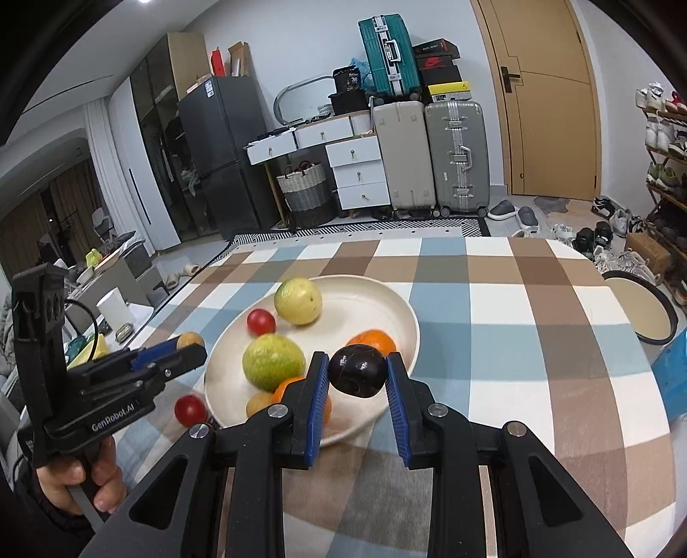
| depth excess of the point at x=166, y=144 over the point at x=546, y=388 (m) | 1.6 |
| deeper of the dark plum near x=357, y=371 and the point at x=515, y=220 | point at x=515, y=220 |
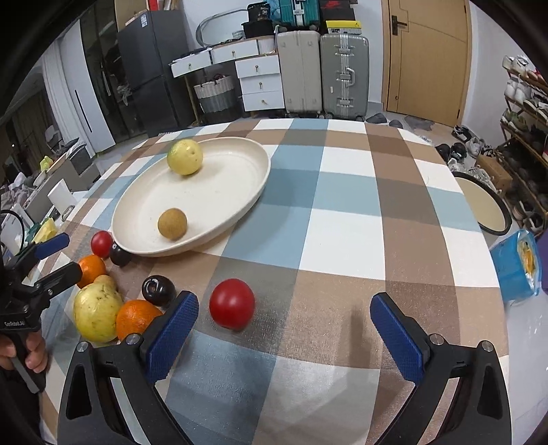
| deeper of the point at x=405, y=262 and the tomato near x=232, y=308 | point at x=405, y=262 |
